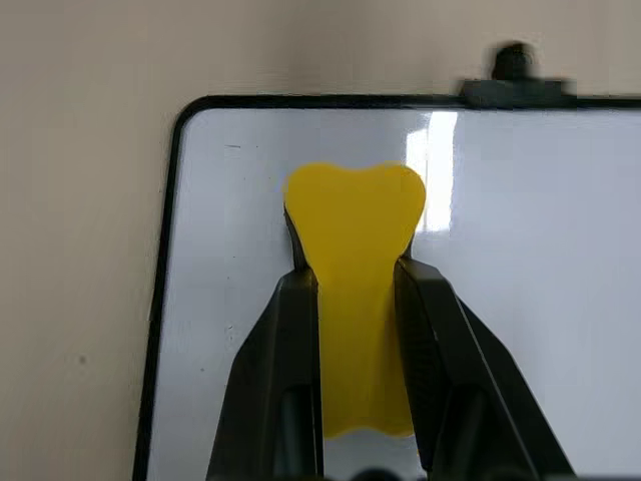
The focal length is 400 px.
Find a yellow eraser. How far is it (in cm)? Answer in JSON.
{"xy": [353, 229], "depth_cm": 9.6}
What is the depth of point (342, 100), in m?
0.117
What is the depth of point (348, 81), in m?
0.126
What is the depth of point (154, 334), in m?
0.111
